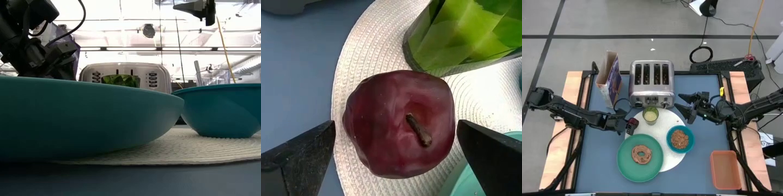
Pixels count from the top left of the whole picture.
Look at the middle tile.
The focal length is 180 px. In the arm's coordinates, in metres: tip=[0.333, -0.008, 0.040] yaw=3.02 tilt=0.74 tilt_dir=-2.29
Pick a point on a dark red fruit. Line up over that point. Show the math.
Dark red fruit: at (399, 125)
Going straight down, the gripper lands at: (395, 130)
Offset right in the image ≈ -0.011 m (measured in the arm's xy plane; from this camera angle, the point appears right of the landing spot)
Offset up in the image ≈ 0.001 m
Image right, in the arm's axes = (cos(yaw), sin(yaw)) = (cos(3.02), sin(3.02)) = (-0.993, 0.121)
Image up, in the arm's axes = (-sin(yaw), cos(yaw)) = (-0.121, -0.993)
Move = offset right × image right + offset up × image up = -0.011 × (-0.993, 0.121) + 0.001 × (-0.121, -0.993) = (0.011, -0.002) m
Goal = tip + move = (0.333, -0.008) + (0.011, -0.002) = (0.344, -0.010) m
Length of the move = √(0.011² + (-0.002)²) = 0.011 m
Lined up to begin with (within 0.02 m)? 0.011 < 0.02, so yes
